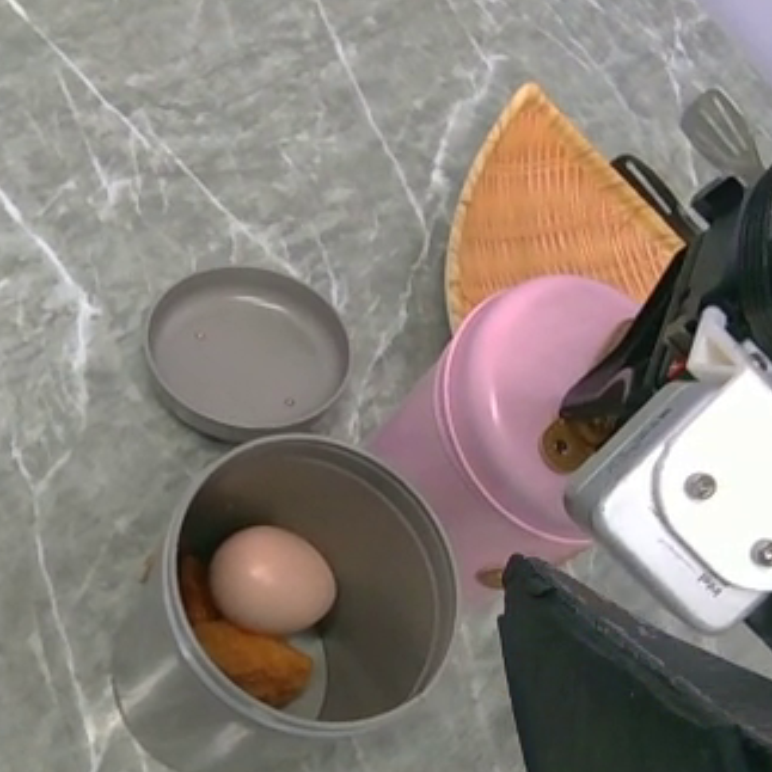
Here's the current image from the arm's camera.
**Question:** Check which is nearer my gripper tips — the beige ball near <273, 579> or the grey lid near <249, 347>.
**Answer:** the beige ball

